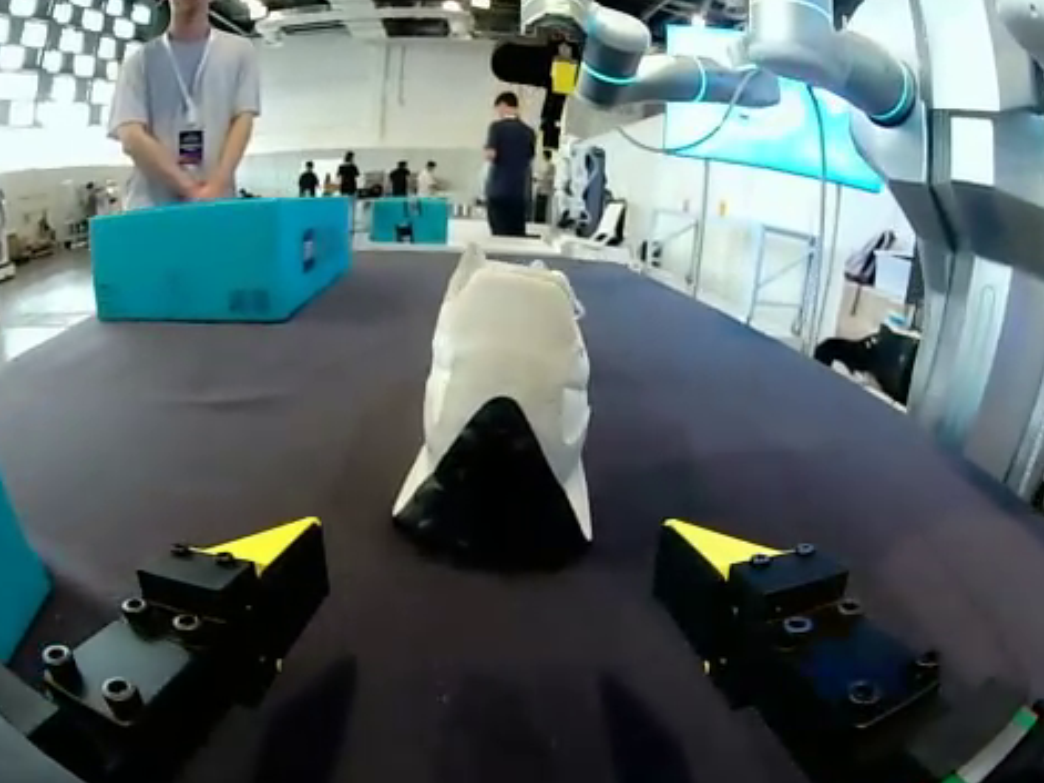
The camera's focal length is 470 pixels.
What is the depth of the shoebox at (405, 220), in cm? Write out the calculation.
Physical span ≈ 27.6 cm
Edge pixels: (371, 220), (446, 220)
Span in the image = 446 − 371 = 75 px
Distance from the camera = focal length × physical span / span in the image = 470 × 27.6 / 75 = 173.0 cm
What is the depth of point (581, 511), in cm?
20.0
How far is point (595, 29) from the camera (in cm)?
56.8
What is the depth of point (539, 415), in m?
0.168
